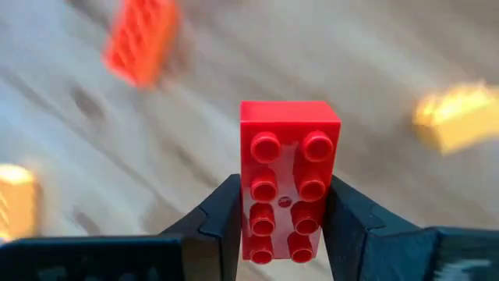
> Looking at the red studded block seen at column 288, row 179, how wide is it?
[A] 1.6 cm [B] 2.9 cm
B
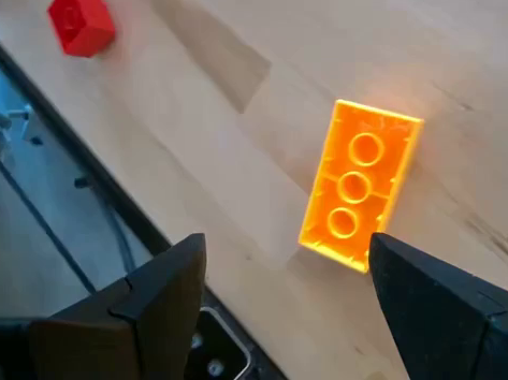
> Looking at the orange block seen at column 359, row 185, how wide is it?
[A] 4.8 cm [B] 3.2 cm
B
